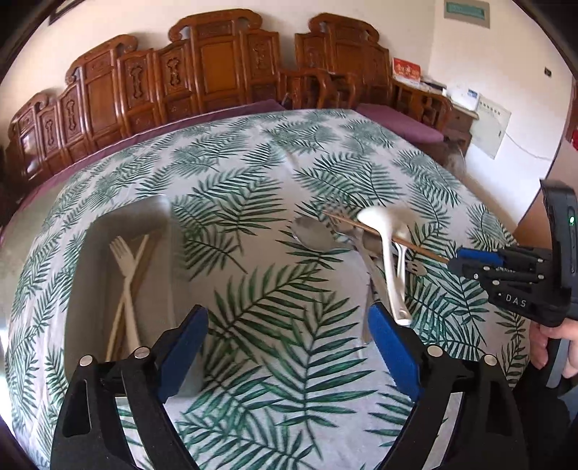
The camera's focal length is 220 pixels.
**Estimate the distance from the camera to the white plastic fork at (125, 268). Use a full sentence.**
The camera is separated from the white plastic fork at (125, 268) by 8.0 inches.

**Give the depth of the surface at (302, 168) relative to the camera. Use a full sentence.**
Looking through the camera, the surface at (302, 168) is about 13.8 inches away.

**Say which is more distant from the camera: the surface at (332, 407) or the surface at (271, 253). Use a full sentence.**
Of the surface at (332, 407) and the surface at (271, 253), the one with the larger depth is the surface at (271, 253).

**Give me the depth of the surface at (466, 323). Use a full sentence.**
Relative to the camera, the surface at (466, 323) sits at a depth of 6.9 inches.

